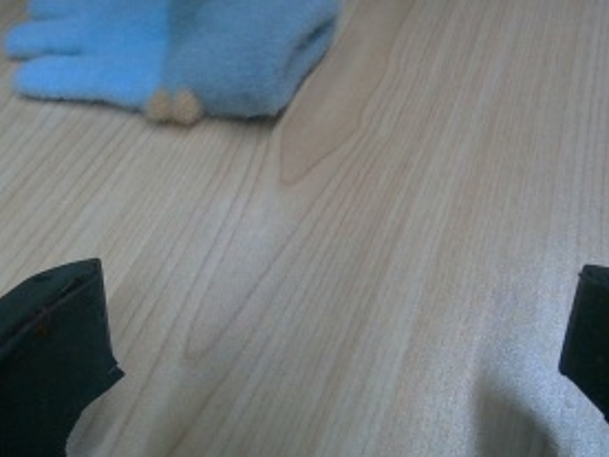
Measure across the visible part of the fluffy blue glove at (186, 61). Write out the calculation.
Physical size ≈ 10.9 cm
Endpoints: (25, 61), (314, 61)
Size in the image = 314 − 25 = 289 px
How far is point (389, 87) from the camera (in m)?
0.165
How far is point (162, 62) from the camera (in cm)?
16.1
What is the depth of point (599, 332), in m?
0.080
